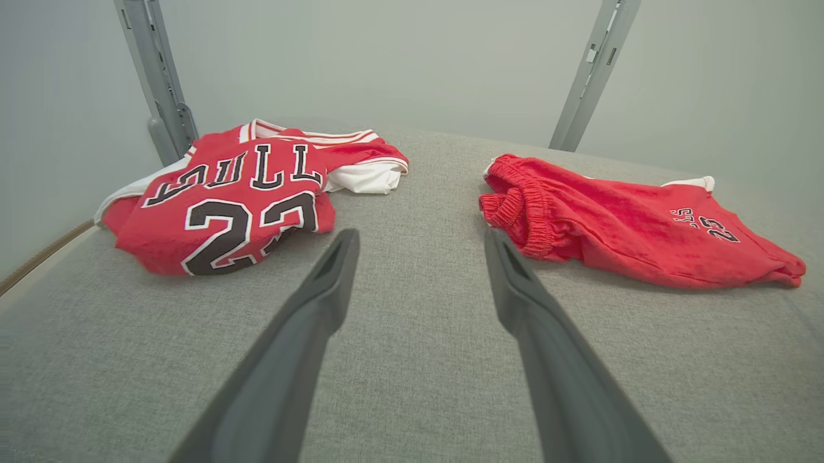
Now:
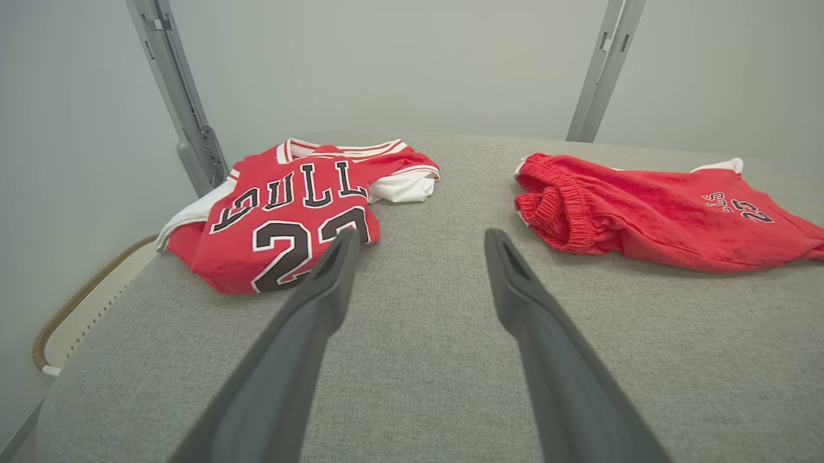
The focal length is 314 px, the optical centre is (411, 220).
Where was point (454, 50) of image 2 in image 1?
[442, 48]
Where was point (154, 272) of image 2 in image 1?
[89, 246]
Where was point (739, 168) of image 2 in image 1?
[710, 187]
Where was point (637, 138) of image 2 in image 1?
[617, 153]
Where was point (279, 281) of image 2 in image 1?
[214, 265]
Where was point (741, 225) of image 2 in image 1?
[705, 241]
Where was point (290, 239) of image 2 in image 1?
[227, 220]
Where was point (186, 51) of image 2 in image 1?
[166, 25]
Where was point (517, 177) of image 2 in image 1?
[486, 178]
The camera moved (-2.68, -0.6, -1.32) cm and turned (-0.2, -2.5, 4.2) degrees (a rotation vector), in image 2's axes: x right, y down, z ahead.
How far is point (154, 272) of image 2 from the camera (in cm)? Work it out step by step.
In image 1: (89, 246)
Lens distortion: too large to triangulate
Depth by eye ≈ 28.6 cm
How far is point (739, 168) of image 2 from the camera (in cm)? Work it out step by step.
In image 1: (710, 187)
Lens distortion: too large to triangulate
Depth by eye ≈ 37.5 cm
